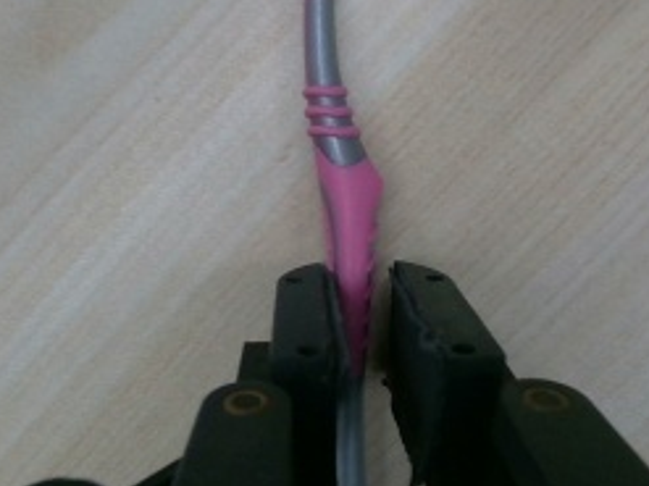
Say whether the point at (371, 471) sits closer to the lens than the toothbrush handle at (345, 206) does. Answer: No
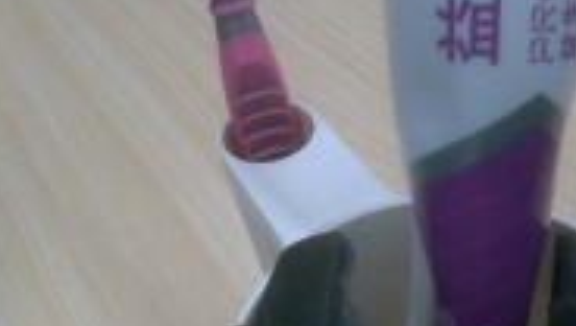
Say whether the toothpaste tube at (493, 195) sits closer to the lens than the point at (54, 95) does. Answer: Yes
